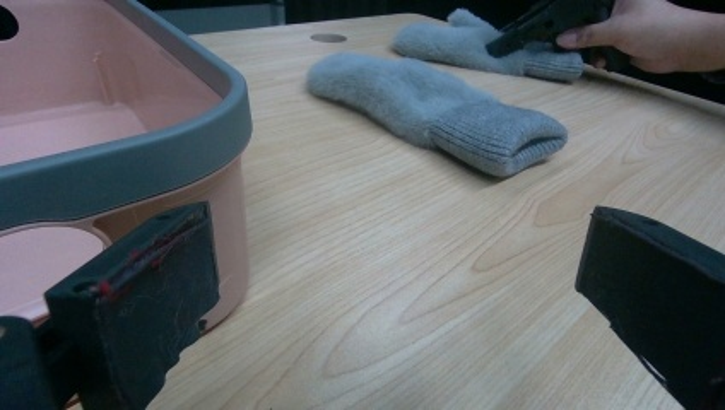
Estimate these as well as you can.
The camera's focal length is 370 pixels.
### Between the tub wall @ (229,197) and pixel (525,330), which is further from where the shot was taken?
pixel (525,330)

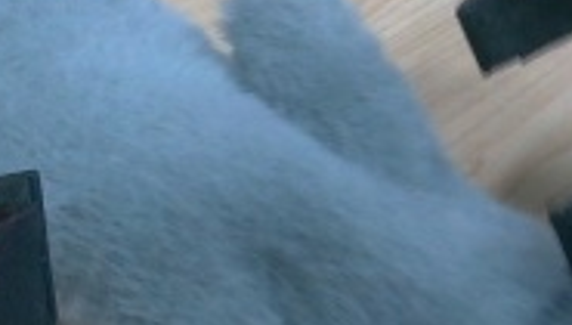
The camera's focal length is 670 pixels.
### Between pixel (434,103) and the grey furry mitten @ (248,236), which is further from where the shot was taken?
pixel (434,103)

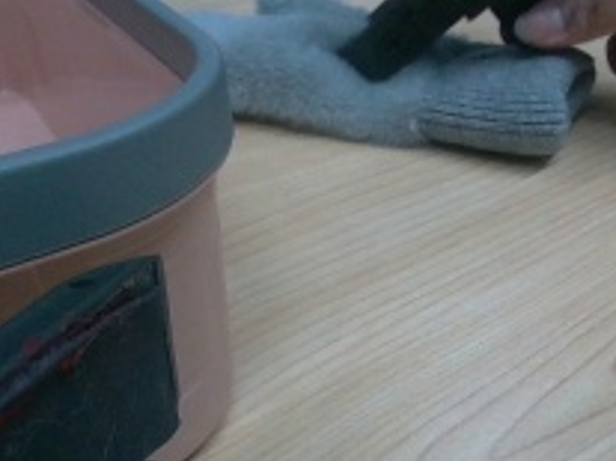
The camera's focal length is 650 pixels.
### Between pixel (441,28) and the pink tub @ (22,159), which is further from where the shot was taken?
pixel (441,28)

